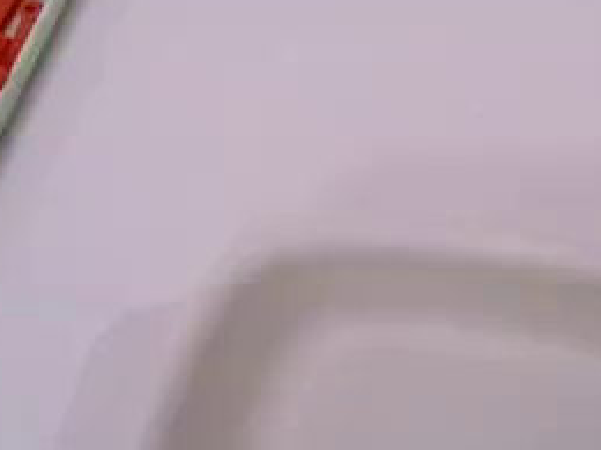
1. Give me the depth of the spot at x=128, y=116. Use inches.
~14.7 inches
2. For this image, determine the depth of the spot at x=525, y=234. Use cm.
~30.4 centimetres
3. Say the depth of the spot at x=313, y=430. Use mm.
~292 millimetres
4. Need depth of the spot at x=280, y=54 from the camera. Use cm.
~36.7 centimetres
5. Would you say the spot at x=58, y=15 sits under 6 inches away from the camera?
No
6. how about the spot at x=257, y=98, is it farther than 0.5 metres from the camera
No
